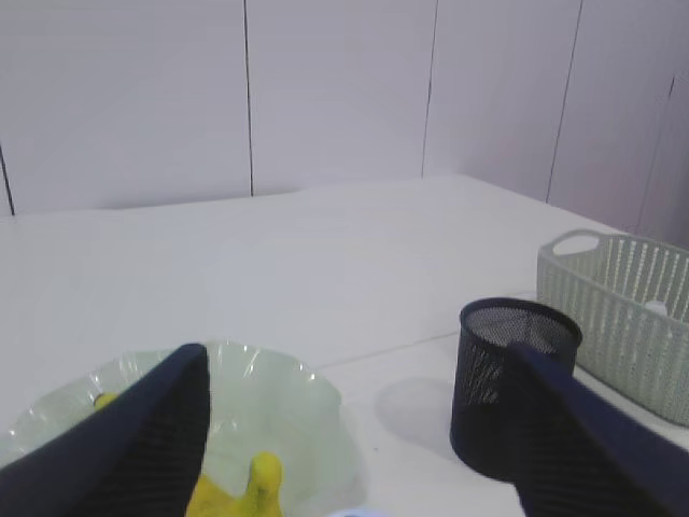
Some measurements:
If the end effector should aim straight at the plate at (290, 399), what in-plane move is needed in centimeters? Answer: 4.6 centimetres to the left, 18.8 centimetres down.
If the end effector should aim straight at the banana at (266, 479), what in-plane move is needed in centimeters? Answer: 4.1 centimetres to the left, 12.8 centimetres down.
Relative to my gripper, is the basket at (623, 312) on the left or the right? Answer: Right.
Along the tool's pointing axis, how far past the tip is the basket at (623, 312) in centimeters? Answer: 29.3 centimetres.
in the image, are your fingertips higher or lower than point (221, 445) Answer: Higher.
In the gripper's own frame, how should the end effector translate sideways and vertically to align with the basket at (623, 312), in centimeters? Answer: 22.8 centimetres to the right, 14.2 centimetres down.
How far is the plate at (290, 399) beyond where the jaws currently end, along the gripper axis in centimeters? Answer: 23.7 centimetres.
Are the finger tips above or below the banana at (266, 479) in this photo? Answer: Above.
